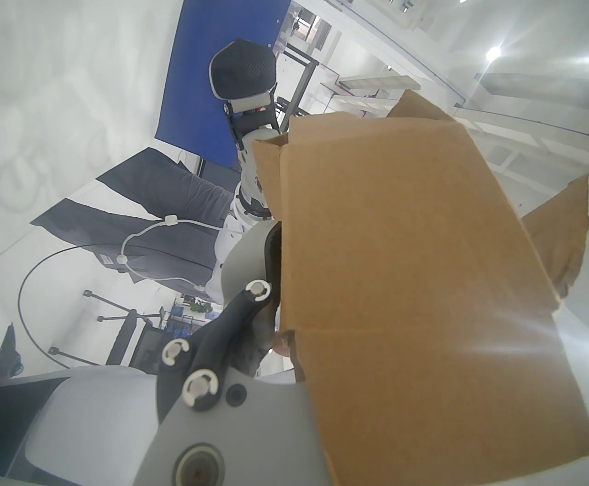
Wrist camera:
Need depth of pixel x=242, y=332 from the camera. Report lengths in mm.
approx. 78 mm
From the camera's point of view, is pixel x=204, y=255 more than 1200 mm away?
no
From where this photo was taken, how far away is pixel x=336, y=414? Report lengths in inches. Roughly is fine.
approx. 2 in
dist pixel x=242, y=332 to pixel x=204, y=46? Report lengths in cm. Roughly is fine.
approx. 59 cm
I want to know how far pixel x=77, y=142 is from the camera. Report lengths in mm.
approx. 255 mm
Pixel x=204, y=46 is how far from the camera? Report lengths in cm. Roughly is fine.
approx. 44 cm
